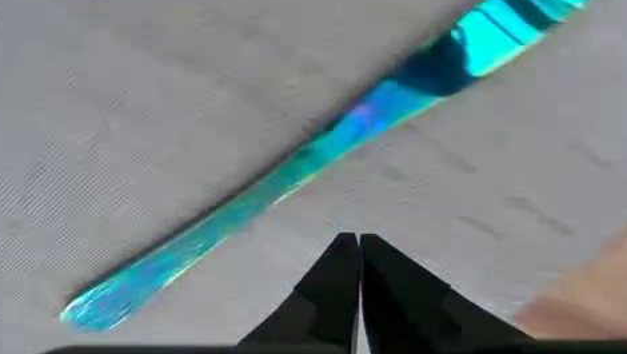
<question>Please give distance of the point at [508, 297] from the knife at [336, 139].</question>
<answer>Approximately 10.7 cm.</answer>
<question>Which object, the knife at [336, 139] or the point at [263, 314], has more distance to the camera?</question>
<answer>The point at [263, 314] is further.</answer>
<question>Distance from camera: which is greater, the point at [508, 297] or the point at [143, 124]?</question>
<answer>The point at [508, 297] is the more distant one.</answer>
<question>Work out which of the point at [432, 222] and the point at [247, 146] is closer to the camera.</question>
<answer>Going with the point at [247, 146].</answer>
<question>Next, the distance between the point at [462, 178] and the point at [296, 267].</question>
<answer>6.6 cm</answer>
